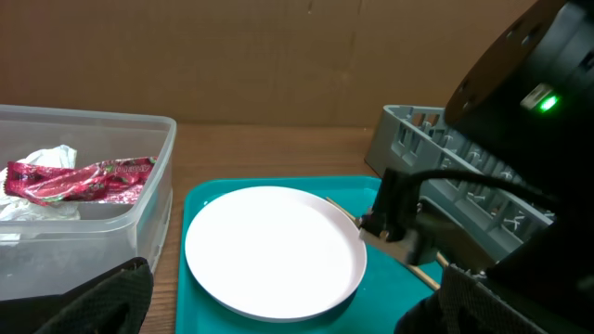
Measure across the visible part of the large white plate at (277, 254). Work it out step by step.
Real span ~ 18.3 cm
Edge pixels: (186, 254), (366, 254)
Span in the image = 366 - 186 = 180 px
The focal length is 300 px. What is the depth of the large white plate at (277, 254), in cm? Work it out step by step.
Distance from the camera = focal length * real span / span in the image = 300 * 18.3 / 180 = 30.5 cm
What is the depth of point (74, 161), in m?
0.31
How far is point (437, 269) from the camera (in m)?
0.34
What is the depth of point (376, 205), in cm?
19.1
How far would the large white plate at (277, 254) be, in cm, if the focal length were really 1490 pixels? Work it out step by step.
Distance from the camera = focal length * real span / span in the image = 1490 * 18.3 / 180 = 151.5 cm
